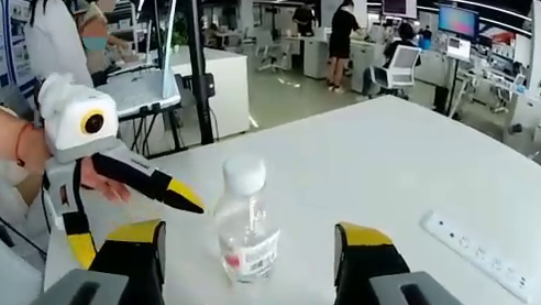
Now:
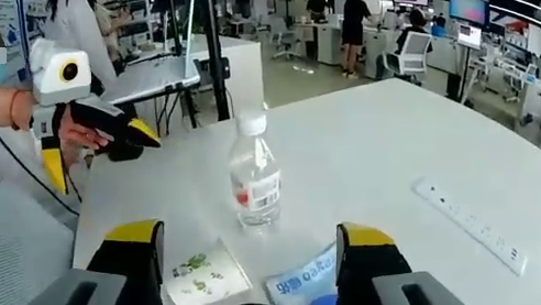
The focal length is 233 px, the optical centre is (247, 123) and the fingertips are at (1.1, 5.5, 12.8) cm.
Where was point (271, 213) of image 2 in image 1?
[267, 271]
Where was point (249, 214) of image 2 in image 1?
[240, 275]
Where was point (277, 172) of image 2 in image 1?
[275, 234]
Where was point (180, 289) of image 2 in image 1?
out of view
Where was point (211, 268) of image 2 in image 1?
out of view
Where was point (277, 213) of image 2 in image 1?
[273, 268]
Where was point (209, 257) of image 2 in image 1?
out of view
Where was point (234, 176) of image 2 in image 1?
[223, 241]
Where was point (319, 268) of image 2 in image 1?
out of view
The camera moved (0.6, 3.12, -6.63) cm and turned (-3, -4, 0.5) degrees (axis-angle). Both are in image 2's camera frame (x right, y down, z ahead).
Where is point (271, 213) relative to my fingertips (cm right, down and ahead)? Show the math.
Same point in image 1: (267, 271)
Lens distortion: too large to triangulate
Depth by eye ≈ 28.4 cm
Right of the camera ≈ 3.0 cm
Down from the camera ≈ 11.6 cm
Offset = (right, down, depth) - fingertips = (3.0, 11.6, 28.4) - (1.1, 5.5, 12.8) = (1.9, 6.1, 15.6) cm
Between the fingers? no
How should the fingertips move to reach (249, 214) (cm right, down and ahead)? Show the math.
Same point in image 1: (240, 275)
Lens distortion: too large to triangulate
Depth by eye ≈ 27.6 cm
Right of the camera ≈ 0.2 cm
Down from the camera ≈ 11.4 cm
Offset = (right, down, depth) - fingertips = (0.2, 11.4, 27.6) - (1.1, 5.5, 12.8) = (-0.9, 5.9, 14.8) cm
Between the fingers? no
